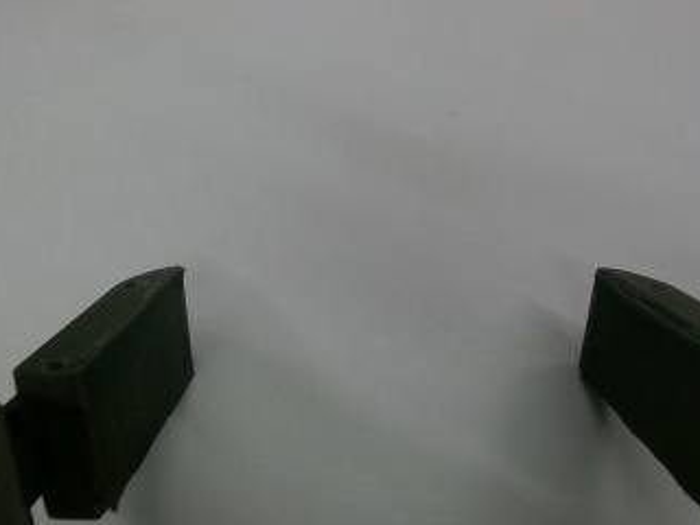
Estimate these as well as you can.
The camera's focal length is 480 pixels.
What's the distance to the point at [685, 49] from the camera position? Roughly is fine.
6 in
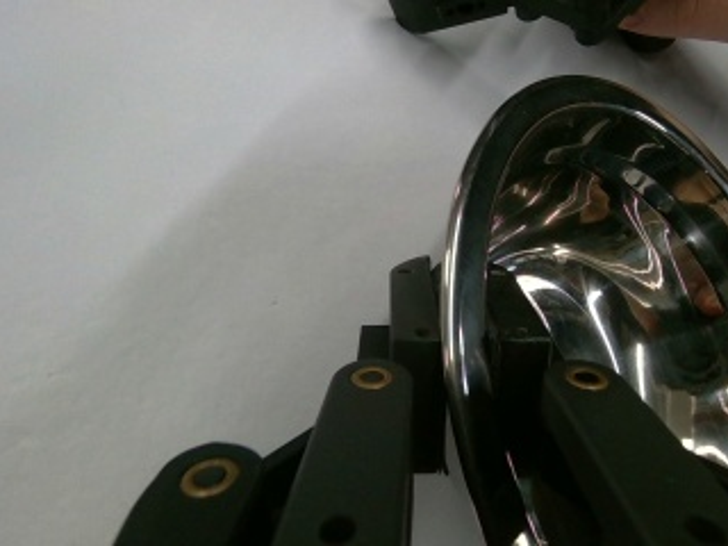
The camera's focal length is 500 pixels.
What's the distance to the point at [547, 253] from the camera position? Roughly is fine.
6 in
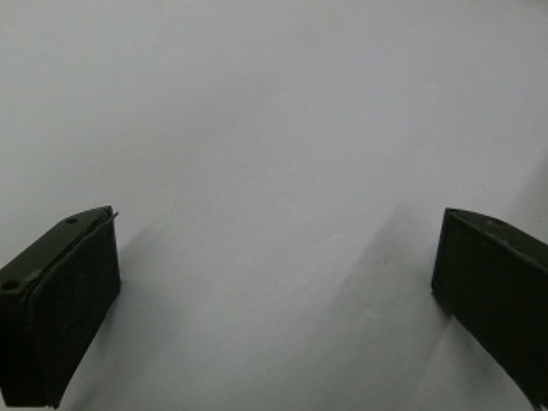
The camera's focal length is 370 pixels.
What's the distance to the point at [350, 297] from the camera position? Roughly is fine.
4 in
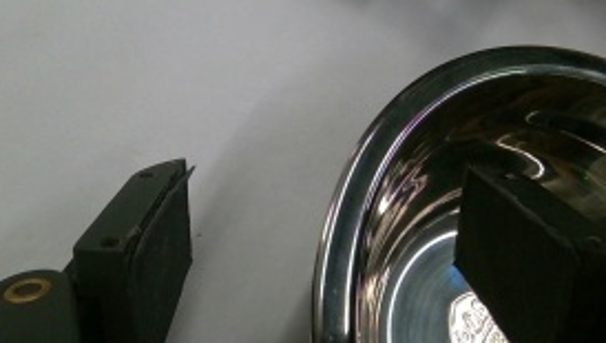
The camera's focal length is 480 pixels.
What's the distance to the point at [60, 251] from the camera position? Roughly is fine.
5 in
